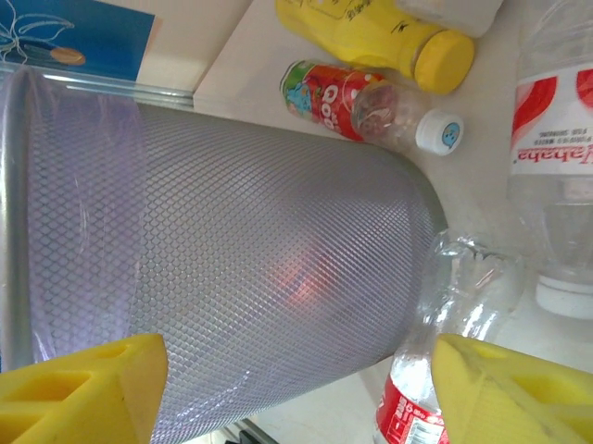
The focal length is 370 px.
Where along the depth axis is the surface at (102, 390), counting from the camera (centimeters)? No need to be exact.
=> The surface at (102, 390) sits 7 centimeters from the camera.
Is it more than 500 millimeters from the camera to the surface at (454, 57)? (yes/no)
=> No.
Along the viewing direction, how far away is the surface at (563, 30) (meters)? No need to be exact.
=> Measured from the camera, the surface at (563, 30) is 0.17 meters away.
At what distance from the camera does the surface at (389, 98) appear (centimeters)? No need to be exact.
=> The range from the camera to the surface at (389, 98) is 28 centimeters.
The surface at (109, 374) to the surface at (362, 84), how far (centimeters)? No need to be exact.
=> A straight line from the surface at (109, 374) to the surface at (362, 84) would be 29 centimeters long.
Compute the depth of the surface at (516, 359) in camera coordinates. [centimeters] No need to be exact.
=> The surface at (516, 359) has a depth from the camera of 8 centimeters.
